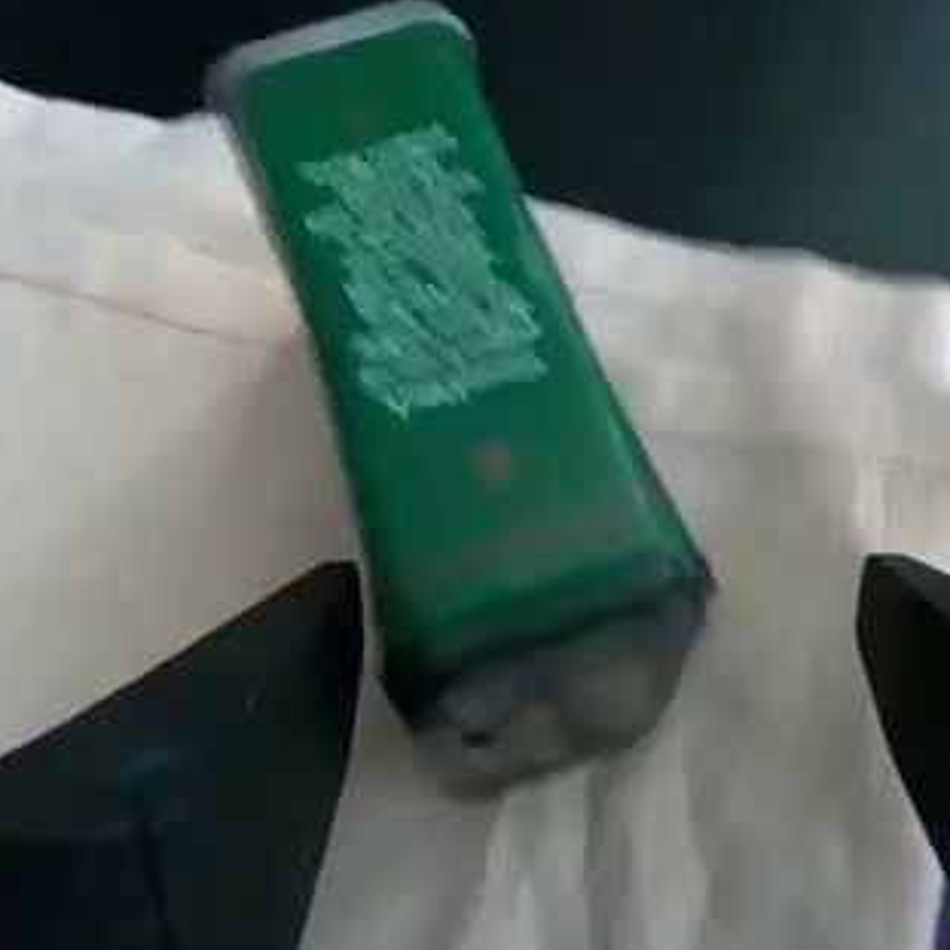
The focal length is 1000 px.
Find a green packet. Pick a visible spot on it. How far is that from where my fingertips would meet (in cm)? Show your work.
Where the fingertips would meet: at (607, 615), depth ≈ 10.9 cm
Green packet: at (542, 581), depth ≈ 9.2 cm
Ahead = object depth − fingertip depth = 9.2 − 10.9 = -1.7 cm
Right of the fingertips ≈ -0.8 cm
Down from the fingertips ≈ -0.6 cm
Straight-line distance = √(ahead² + right² + down²) = √((-1.7)² + (-0.8)² + (-0.6)²) = 2.0 cm
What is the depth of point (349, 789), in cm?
13.7
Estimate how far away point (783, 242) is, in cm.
18.0
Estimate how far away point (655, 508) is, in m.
0.096
